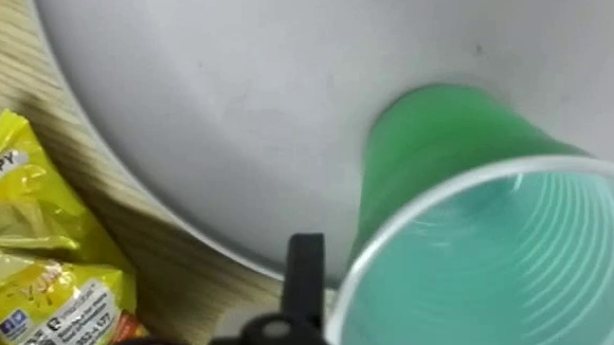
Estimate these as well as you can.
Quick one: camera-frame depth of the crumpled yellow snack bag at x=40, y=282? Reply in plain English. The image puts the crumpled yellow snack bag at x=40, y=282 at a depth of 26.2 centimetres.
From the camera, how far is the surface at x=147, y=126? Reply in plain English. The distance between the lens and the surface at x=147, y=126 is 27.4 centimetres.
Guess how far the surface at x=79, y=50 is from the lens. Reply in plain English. In camera coordinates, the surface at x=79, y=50 has a depth of 26.7 centimetres.
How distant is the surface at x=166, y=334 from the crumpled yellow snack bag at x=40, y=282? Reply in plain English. The distance from the crumpled yellow snack bag at x=40, y=282 to the surface at x=166, y=334 is 6.8 centimetres.
